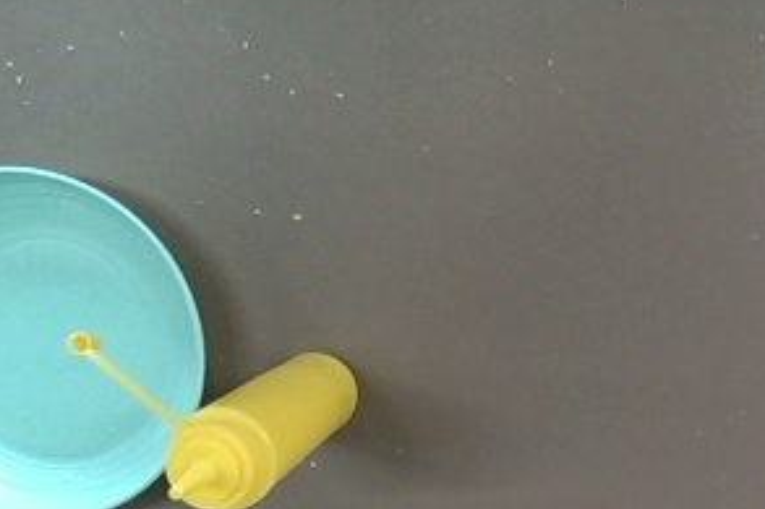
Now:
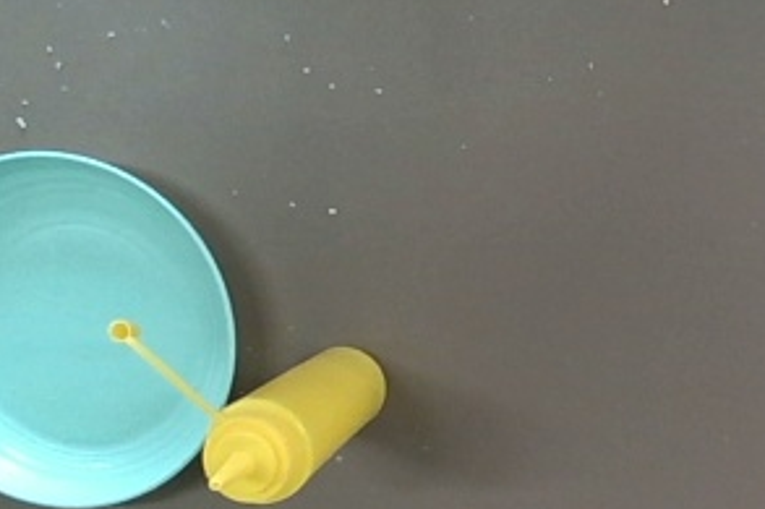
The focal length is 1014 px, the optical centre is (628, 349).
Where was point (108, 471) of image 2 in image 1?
[82, 484]
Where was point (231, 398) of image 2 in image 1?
[199, 406]
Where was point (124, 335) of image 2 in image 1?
[83, 347]
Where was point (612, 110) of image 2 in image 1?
[573, 107]
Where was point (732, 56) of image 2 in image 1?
[691, 48]
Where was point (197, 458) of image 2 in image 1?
[165, 468]
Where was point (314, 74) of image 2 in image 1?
[274, 80]
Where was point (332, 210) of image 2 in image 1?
[297, 216]
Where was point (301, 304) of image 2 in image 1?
[270, 311]
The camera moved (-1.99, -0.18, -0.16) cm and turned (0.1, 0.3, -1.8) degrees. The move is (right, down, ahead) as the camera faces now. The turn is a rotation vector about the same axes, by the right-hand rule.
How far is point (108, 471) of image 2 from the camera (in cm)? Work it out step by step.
In image 1: (82, 484)
Lens distortion: small
Without the rotation = (82, 484) rotated by (-0.1, -0.3, 1.8) degrees = (71, 469)
Disparity in x = 71 - 108 = -37 px
Pixels from centre = 71 - 628 = -557 px
Depth = (focal length * move right - pixels from centre * move ahead) / disparity = (1014 * (-1.99) - (-557) * (-0.16)) / (-37) = (-2017.86 - 89.12) / (-37) = -2106.98 / (-37) = 56.9 cm
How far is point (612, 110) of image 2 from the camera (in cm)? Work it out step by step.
In image 1: (573, 107)
Lens distortion: small
Without the rotation = (573, 107) rotated by (-0.1, -0.3, 1.8) degrees = (575, 107)
Disparity in x = 575 - 612 = -37 px
Pixels from centre = 575 - 628 = -53 px
Depth = (focal length * move right - pixels from centre * move ahead) / disparity = (1014 * (-1.99) - (-53) * (-0.16)) / (-37) = (-2017.86 - 8.48) / (-37) = -2026.34 / (-37) = 54.8 cm
